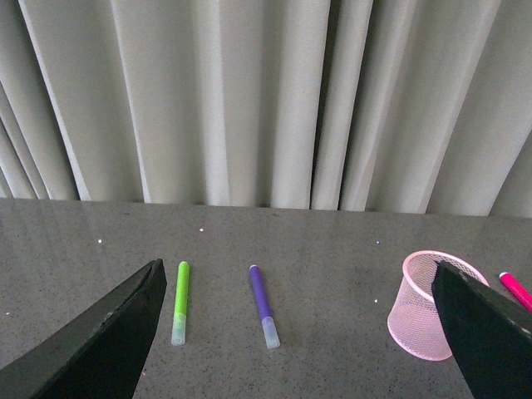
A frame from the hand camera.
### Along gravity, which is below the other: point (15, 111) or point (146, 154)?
Point (146, 154).

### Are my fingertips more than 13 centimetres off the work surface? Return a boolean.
True.

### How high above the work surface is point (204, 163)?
8.4 centimetres.

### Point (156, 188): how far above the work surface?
3.6 centimetres.

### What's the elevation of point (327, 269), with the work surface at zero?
0.0 centimetres.

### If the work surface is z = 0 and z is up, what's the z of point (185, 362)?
0.0 centimetres.

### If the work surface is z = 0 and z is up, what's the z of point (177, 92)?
21.5 centimetres.

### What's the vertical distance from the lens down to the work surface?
34.8 centimetres.

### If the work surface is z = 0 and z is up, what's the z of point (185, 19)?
32.8 centimetres.

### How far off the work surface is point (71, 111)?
18.5 centimetres.

